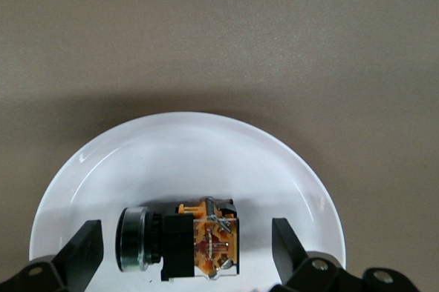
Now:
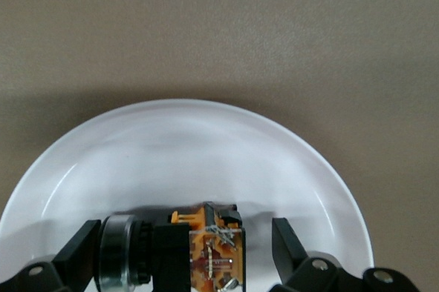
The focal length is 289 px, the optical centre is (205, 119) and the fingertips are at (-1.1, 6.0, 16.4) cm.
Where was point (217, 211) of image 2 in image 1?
[216, 204]
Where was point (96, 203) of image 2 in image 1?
[115, 196]
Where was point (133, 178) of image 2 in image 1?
[146, 175]
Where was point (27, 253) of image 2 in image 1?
[57, 234]
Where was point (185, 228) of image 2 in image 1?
[189, 217]
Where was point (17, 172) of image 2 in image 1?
[48, 170]
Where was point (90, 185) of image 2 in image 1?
[110, 181]
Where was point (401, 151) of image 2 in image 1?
[373, 155]
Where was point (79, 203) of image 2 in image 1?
[101, 196]
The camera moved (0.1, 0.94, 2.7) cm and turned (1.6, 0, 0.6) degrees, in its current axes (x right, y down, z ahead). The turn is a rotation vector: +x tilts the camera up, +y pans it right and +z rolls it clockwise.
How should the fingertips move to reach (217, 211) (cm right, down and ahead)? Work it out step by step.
Match in image 1: (216, 204)
Lens distortion: small
Without the rotation = (216, 204) rotated by (-1.6, 0, -0.6) degrees = (217, 213)
Shift in y = 213 - 211 = 2 px, too small to triangulate
Depth by eye ≈ 14.4 cm
Right of the camera = (x - centre x) × depth / focal length = (217 - 205) × 14.4 / 289 = 0.6 cm
Down from the camera = (y - centre y) × depth / focal length = (211 - 119) × 14.4 / 289 = 4.6 cm
From the fingertips = (right, down, depth) - fingertips = (0.6, 4.6, 14.4) - (-1.1, 6.0, 16.4) = (1.7, -1.4, -2.0) cm
Between the fingers? maybe
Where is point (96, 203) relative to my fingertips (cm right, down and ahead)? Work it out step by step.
Match in image 1: (115, 196)
Lens distortion: small
Without the rotation = (115, 196) rotated by (-1.6, 0, -0.6) degrees = (115, 206)
Shift in x = 115 - 96 = 19 px
Pixels from centre = 115 - 205 = -90 px
Depth = (focal length × move right - pixels from centre × move ahead) / shift = (289 × 0.1 - (-90) × 2.7) / 19 = (28.9 - (-243)) / 19 = 271.9 / 19 = 14.3 cm
Right of the camera = (x - centre x) × depth / focal length = (96 - 205) × 14.3 / 289 = -5.4 cm
Down from the camera = (y - centre y) × depth / focal length = (203 - 119) × 14.3 / 289 = 4.2 cm
From the fingertips = (right, down, depth) - fingertips = (-5.4, 4.2, 14.3) - (-1.1, 6.0, 16.4) = (-4.3, -1.8, -2.1) cm
Between the fingers? no
